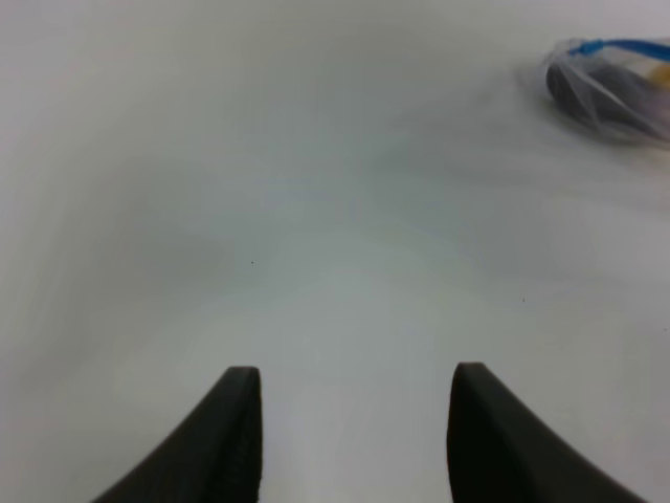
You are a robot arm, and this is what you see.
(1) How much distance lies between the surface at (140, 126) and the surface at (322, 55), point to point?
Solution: The surface at (322, 55) lies at a distance from the surface at (140, 126) of about 16.1 cm.
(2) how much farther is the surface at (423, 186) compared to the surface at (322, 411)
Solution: Compared with the surface at (322, 411), the surface at (423, 186) is farther from the lens by 10.2 cm.
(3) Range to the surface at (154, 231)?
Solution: The distance from the camera to the surface at (154, 231) comes out to 41.5 cm.
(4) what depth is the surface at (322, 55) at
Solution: The surface at (322, 55) appears at a camera distance of 53.1 cm.
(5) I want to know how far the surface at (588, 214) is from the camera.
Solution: The surface at (588, 214) sits 43.1 cm from the camera.
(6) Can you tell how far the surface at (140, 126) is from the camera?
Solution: The camera sees the surface at (140, 126) at a depth of 47.4 cm.
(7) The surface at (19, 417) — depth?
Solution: The distance from the camera to the surface at (19, 417) is 33.6 cm.
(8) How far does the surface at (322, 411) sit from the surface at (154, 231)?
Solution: The Euclidean distance from the surface at (154, 231) to the surface at (322, 411) measures 16.5 cm.
